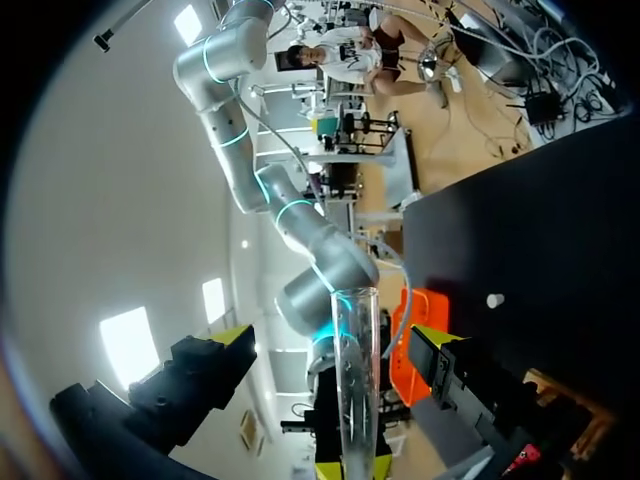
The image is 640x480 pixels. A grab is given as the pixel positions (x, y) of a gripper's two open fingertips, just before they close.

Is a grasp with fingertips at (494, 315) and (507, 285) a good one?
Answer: Yes

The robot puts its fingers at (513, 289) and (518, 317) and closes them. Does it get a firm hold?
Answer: No

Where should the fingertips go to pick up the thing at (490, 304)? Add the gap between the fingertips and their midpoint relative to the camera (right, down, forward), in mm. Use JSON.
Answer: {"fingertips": [[496, 286], [501, 312]], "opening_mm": 43, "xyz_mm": [268, 78, 254]}

